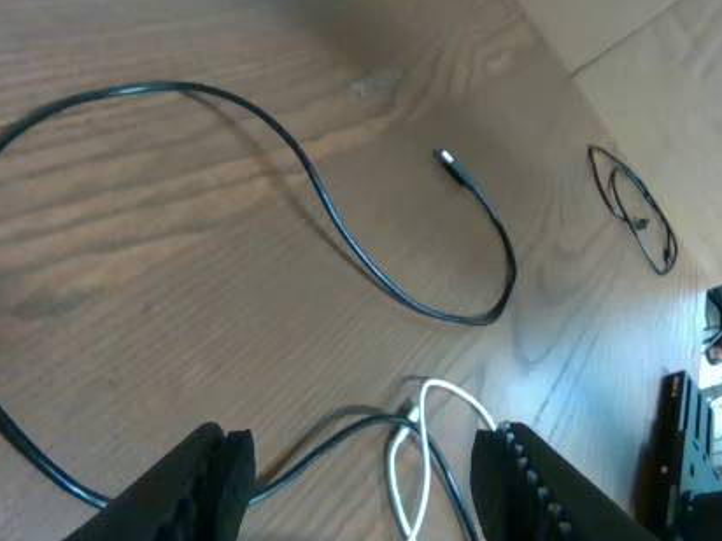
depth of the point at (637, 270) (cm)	71
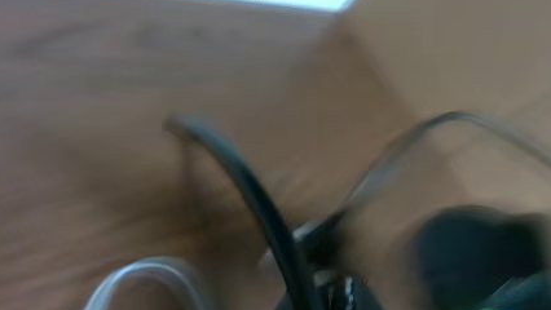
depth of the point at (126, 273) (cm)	36
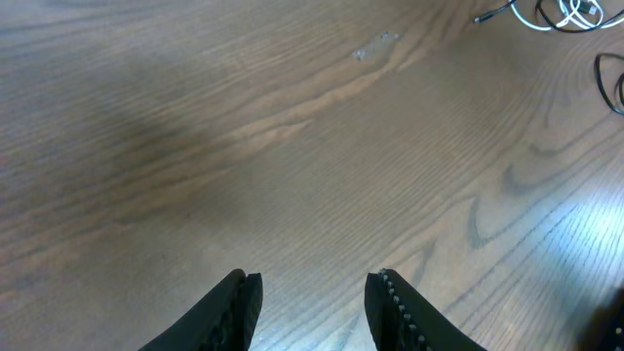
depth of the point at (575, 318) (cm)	35
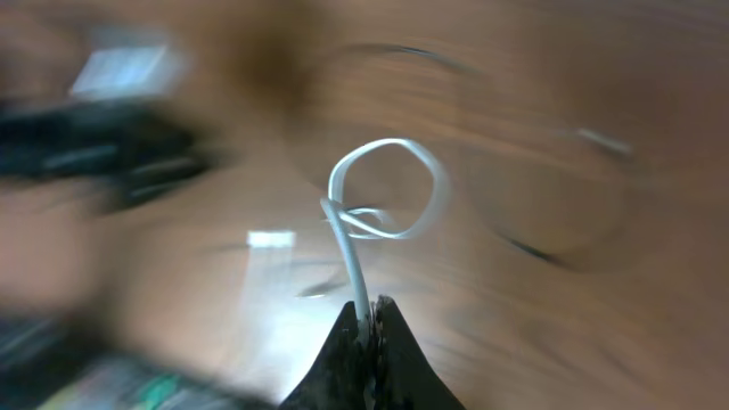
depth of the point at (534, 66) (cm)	46
